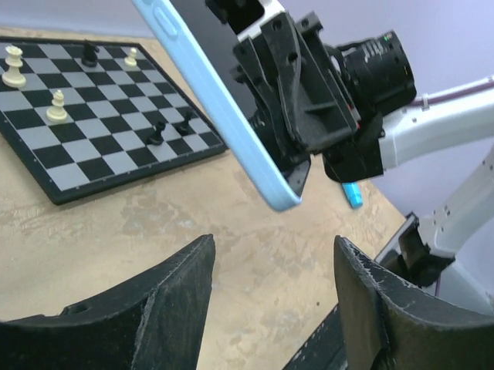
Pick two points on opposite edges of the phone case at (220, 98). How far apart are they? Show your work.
True span ≈ 1.1 cm
Edge pixels: (204, 109), (229, 92)
Span in the image = sqrt((229 - 204)^2 + (109 - 92)^2) = 30 px
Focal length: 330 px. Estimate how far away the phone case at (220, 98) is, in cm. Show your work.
Distance from the camera = focal length * true span / span in the image = 330 * 1.1 / 30 = 12.1 cm
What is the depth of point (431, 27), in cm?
72.5
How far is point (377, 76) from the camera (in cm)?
30.4
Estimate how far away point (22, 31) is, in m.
0.57
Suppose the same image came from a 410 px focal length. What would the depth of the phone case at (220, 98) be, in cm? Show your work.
Distance from the camera = focal length * true span / span in the image = 410 * 1.1 / 30 = 15.0 cm
